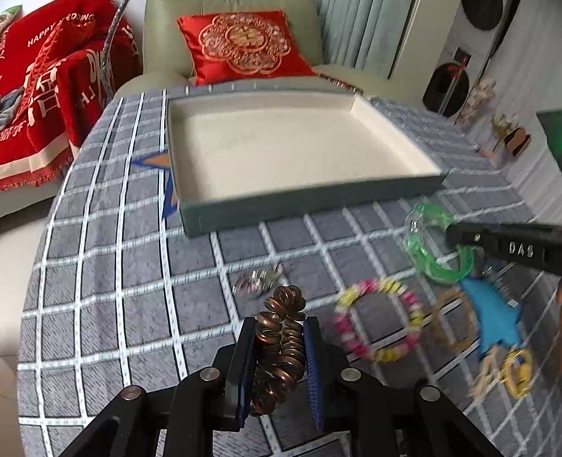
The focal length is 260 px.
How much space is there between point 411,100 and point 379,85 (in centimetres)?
12.8

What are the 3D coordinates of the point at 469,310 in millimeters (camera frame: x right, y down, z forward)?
(172, 69, 183)

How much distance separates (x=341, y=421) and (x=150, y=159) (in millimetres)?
283

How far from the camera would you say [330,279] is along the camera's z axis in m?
0.185

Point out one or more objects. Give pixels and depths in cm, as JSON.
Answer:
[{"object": "tabletop", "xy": [119, 307], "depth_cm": 14.8}]

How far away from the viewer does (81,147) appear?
253 mm

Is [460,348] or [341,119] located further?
[341,119]

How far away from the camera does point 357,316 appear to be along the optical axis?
169mm

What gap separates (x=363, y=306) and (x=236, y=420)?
137mm

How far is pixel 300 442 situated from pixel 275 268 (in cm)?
12.0

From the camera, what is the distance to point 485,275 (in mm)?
214

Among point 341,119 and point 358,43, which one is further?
point 358,43

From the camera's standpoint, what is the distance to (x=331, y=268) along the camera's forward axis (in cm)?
19.1

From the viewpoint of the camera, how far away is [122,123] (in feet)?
0.996

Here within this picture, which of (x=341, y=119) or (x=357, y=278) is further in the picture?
(x=341, y=119)

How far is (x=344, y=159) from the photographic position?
28.5cm

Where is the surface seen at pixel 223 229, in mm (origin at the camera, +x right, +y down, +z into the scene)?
(-45, 0, 198)

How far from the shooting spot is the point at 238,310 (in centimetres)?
16.0
